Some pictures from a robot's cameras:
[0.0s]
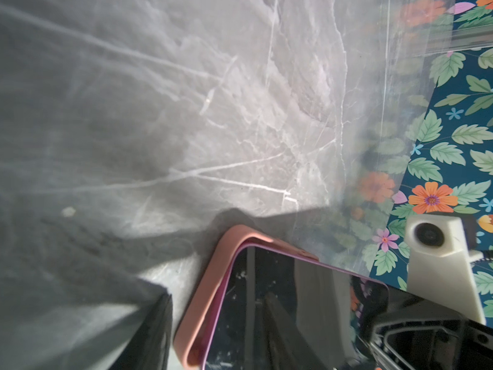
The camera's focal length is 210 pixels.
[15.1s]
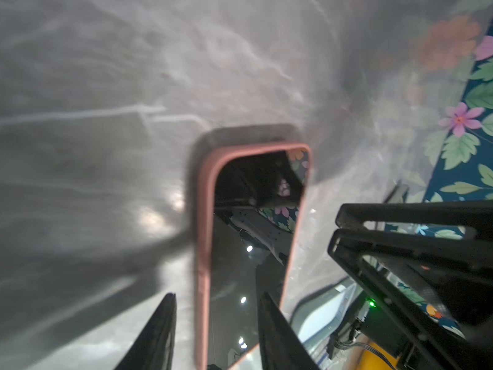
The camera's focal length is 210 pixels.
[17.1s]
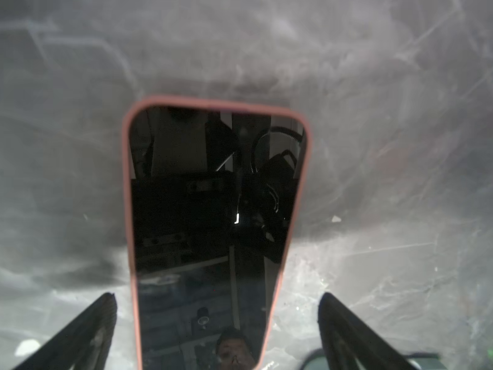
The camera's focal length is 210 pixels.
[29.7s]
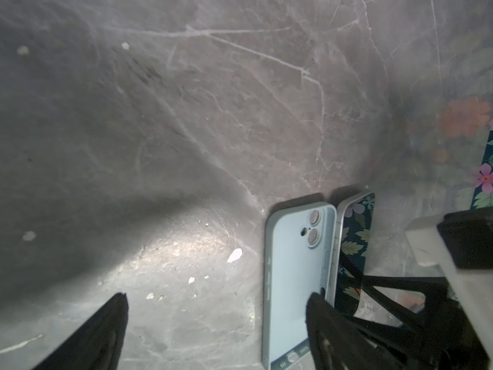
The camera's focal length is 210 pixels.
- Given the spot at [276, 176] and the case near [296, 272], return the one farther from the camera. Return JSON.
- {"result": "case near [296, 272]"}
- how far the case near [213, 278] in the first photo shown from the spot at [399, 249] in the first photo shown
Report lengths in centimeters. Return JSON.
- {"result_cm": 71.5}
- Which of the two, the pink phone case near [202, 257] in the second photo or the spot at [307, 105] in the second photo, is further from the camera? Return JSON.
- {"result": "spot at [307, 105] in the second photo"}
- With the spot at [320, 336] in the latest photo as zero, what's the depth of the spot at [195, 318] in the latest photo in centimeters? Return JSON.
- {"result_cm": 5.0}
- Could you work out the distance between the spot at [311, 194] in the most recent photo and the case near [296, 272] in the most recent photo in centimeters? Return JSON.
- {"result_cm": 7.1}
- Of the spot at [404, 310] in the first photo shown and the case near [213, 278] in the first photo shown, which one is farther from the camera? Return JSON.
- {"result": "spot at [404, 310] in the first photo shown"}
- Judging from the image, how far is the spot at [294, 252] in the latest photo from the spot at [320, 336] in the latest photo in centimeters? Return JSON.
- {"result_cm": 10.3}
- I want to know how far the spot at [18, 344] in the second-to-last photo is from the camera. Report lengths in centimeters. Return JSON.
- {"result_cm": 9.0}
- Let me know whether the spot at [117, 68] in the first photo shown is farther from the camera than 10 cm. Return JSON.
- {"result": false}
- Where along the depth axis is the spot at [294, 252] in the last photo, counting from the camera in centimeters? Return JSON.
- {"result_cm": 19.6}
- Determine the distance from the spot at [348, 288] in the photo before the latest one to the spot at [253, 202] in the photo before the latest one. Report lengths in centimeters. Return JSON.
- {"result_cm": 9.4}
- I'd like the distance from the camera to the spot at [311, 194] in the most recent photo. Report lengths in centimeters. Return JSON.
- {"result_cm": 19.6}
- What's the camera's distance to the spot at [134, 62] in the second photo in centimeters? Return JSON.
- {"result_cm": 6.3}
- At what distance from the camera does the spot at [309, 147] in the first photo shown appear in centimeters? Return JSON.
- {"result_cm": 16.0}
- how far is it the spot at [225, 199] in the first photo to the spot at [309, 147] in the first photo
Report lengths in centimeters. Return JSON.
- {"result_cm": 8.6}
